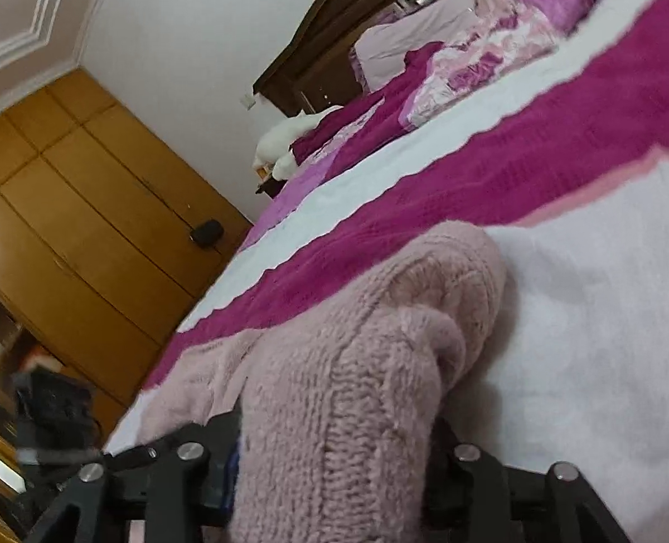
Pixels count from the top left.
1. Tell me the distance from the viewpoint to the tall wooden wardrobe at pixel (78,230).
164 cm
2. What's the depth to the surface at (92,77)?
194 cm
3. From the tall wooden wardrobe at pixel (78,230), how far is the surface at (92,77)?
145 cm
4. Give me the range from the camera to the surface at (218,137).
213 cm
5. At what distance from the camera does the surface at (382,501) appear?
6 cm
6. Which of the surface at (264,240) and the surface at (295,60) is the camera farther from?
The surface at (295,60)
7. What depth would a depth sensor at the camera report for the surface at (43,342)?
137 cm
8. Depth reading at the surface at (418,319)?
9 cm
